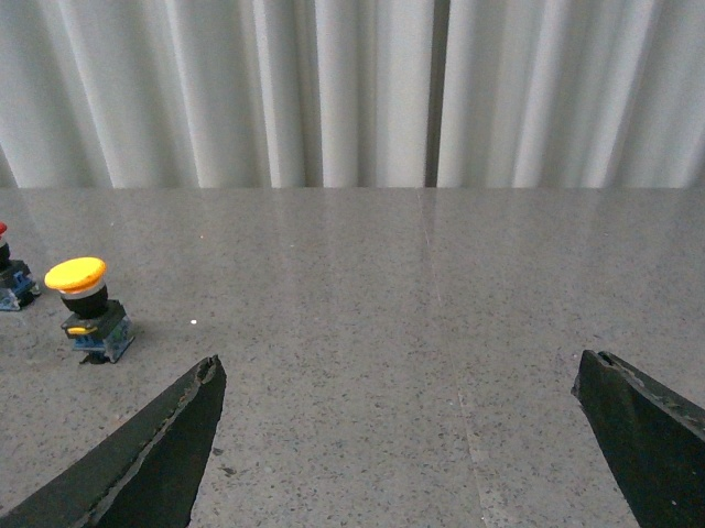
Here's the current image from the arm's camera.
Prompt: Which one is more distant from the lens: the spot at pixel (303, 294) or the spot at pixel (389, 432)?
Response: spot at pixel (303, 294)

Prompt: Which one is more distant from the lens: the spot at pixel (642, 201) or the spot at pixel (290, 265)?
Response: spot at pixel (642, 201)

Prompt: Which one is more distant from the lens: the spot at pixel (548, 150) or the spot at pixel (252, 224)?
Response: spot at pixel (548, 150)

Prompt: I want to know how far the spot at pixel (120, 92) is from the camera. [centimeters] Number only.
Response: 63.2

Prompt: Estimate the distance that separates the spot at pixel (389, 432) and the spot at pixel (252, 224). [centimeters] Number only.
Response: 35.1

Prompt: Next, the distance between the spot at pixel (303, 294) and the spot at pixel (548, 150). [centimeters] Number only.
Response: 46.2

